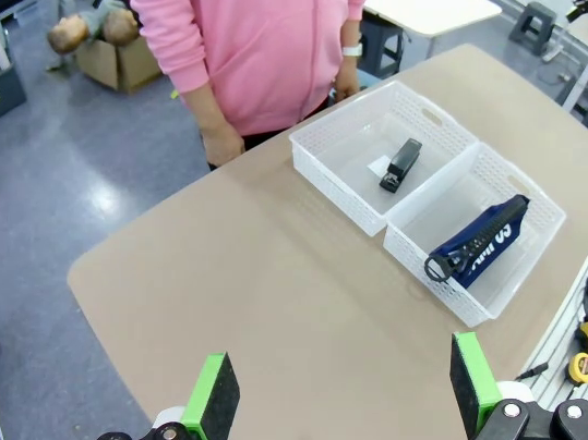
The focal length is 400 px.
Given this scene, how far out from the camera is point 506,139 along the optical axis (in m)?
0.799

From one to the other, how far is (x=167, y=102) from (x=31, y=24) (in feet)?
7.643

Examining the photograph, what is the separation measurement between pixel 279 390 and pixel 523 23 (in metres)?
3.693

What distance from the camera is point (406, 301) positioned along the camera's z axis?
57.1 centimetres

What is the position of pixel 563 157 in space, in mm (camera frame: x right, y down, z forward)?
(643, -160, 790)

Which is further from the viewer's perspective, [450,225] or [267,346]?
[450,225]

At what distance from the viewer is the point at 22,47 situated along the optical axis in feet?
8.669

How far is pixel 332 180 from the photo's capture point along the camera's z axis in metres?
0.610

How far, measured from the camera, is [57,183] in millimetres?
1803

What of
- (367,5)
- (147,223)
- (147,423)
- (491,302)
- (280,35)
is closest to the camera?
(491,302)

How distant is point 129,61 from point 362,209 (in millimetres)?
1974

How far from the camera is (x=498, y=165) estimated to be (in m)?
0.665

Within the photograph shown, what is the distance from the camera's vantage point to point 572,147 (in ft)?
2.679

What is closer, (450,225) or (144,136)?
(450,225)

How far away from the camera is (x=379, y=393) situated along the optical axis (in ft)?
1.612

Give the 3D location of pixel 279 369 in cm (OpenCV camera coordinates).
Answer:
(-2.0, 20.1, 50.6)

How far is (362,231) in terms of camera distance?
0.637 metres

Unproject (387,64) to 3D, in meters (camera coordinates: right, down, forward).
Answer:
(0.601, -1.021, 2.406)

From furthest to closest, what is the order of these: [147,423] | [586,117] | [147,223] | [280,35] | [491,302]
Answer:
[586,117] → [147,423] → [280,35] → [147,223] → [491,302]

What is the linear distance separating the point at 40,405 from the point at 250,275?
1.285 m

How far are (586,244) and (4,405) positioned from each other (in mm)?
1986

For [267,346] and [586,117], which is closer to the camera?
[267,346]

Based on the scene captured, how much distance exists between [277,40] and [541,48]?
3.355m
